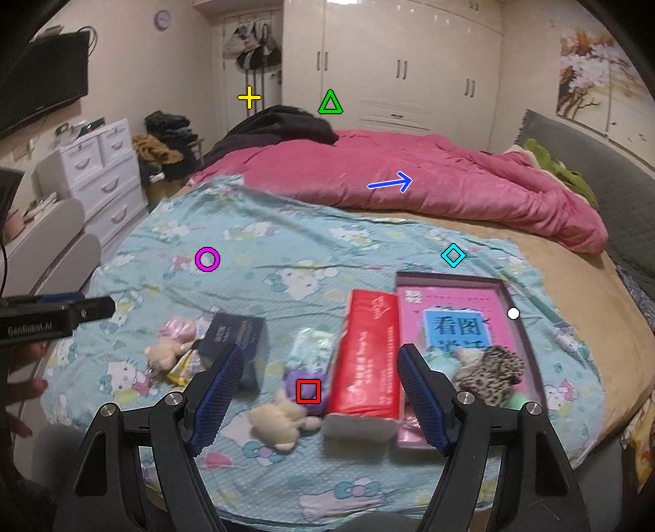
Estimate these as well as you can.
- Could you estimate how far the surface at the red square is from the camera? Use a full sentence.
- The photo places the surface at the red square at a depth of 26.9 cm.
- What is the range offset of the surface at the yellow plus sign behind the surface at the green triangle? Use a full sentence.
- The surface at the yellow plus sign is farther from the camera than the surface at the green triangle by 40.0 cm.
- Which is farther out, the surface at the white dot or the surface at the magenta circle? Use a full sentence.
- From the camera's viewpoint, the farther of the surface at the white dot and the surface at the magenta circle is the surface at the magenta circle.
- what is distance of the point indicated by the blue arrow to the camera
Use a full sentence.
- The point indicated by the blue arrow appears at a camera distance of 65.0 cm.
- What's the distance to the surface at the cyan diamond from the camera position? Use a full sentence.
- The estimated depth of the surface at the cyan diamond from the camera is 51.0 cm.
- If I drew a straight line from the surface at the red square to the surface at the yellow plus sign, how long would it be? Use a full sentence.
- As the crow flies, the surface at the red square to the surface at the yellow plus sign is 342.8 cm.
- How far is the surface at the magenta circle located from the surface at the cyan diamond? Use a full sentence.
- The real-world distance between the surface at the magenta circle and the surface at the cyan diamond is approximately 52.8 cm.
